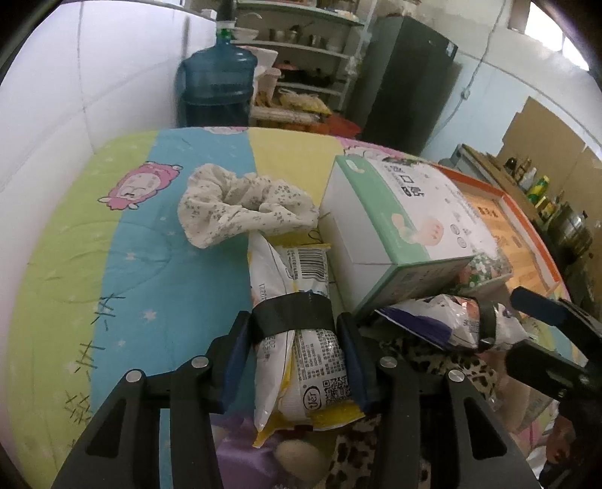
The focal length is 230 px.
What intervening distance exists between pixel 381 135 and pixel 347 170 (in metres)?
1.957

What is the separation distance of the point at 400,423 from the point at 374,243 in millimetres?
80

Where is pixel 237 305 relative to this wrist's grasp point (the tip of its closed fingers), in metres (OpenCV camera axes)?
(-0.036, -0.006, 0.005)

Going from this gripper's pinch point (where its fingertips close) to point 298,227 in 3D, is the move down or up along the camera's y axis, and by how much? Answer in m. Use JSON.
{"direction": "up", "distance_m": 0.054}

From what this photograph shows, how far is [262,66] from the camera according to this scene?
2.797 ft

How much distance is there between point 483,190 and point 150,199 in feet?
1.642

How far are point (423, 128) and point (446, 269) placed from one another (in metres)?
2.219

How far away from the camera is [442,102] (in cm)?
141.0

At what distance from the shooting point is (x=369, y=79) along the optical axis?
1.405 metres

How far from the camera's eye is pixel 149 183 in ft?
0.609

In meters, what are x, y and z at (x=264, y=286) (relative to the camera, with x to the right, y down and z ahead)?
(-0.017, 0.015, 0.119)

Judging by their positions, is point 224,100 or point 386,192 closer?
point 386,192

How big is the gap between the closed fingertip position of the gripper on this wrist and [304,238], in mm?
67

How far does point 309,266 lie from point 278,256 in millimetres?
18

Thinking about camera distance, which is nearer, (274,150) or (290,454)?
(290,454)

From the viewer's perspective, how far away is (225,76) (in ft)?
1.892

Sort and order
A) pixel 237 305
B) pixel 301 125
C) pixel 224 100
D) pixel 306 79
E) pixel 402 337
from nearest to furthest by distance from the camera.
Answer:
1. pixel 402 337
2. pixel 237 305
3. pixel 224 100
4. pixel 301 125
5. pixel 306 79

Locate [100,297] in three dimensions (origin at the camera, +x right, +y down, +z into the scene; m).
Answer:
(-0.134, 0.027, 0.115)

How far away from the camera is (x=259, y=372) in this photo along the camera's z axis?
98mm

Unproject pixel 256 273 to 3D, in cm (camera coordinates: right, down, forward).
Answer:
(-2.2, 0.8, 12.4)

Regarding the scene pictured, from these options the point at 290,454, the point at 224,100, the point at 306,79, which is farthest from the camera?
the point at 306,79

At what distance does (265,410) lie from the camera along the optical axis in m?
0.085

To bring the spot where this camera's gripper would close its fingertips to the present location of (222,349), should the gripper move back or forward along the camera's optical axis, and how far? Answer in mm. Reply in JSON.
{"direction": "back", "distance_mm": 45}

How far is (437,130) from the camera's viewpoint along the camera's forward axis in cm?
161.7

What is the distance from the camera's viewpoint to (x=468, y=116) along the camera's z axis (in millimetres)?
1235

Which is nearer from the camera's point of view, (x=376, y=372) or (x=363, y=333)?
(x=376, y=372)
